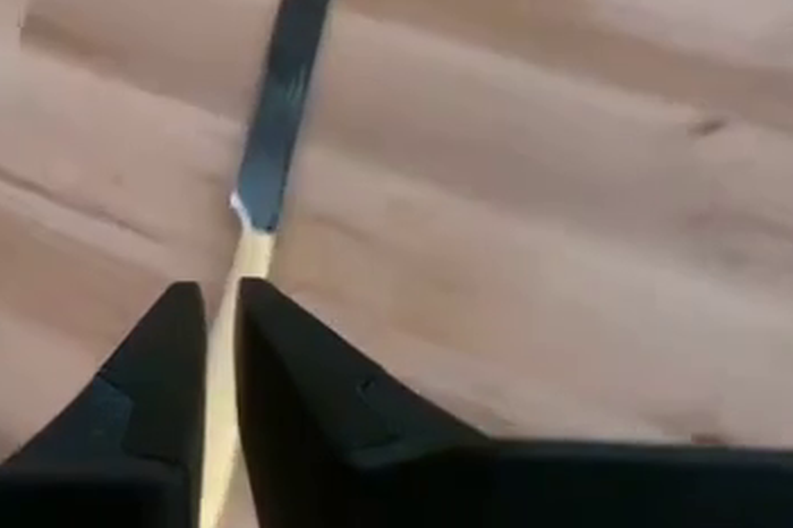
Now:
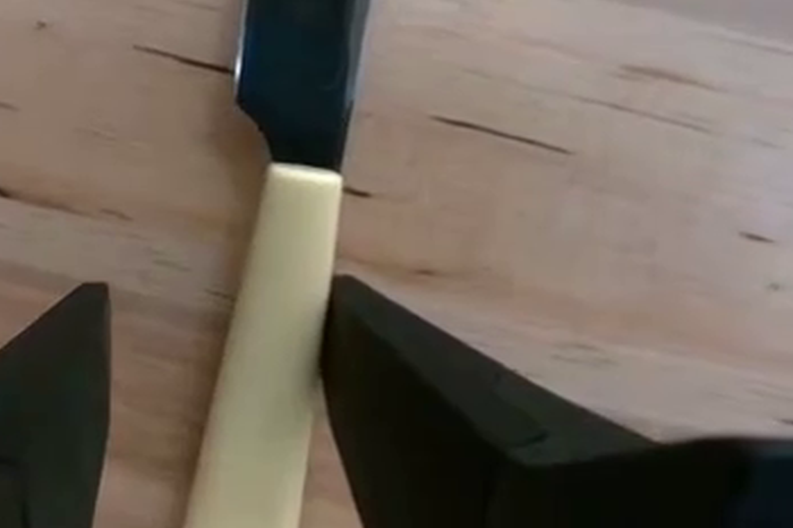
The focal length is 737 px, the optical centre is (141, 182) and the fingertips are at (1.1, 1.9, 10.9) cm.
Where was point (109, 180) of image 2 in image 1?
[167, 223]
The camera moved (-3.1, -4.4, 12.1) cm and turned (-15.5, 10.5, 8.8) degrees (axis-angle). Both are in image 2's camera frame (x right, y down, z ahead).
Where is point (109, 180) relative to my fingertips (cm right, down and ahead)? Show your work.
Same point in image 1: (167, 223)
Lens distortion: small
With the camera's turn undone = (167, 223) rotated by (15.5, -10.5, -8.8) degrees = (20, 27)
Parallax in y = 27 - 180 = -153 px
Pixels from centre = 27 - 182 = -155 px
Depth = (focal length · move down - pixels from centre · move ahead) / parallax = (737 · (-4.4) - (-155) · 12.1) / (-153) = (-3242.8 - (-1875.5)) / (-153) = -1367.3 / (-153) = 8.9 cm
Right of the camera = (x - centre x) · depth / focal length = (109 - 141) · 8.9 / 737 = -0.4 cm
Down from the camera = (y - centre y) · depth / focal length = (180 - 182) · 8.9 / 737 = 0.0 cm
From the fingertips = (right, down, depth) - fingertips = (-0.4, 0.0, 8.9) - (1.1, 1.9, 10.9) = (-1.5, -1.9, -2.0) cm
Would the fingertips close on that exact spot? no
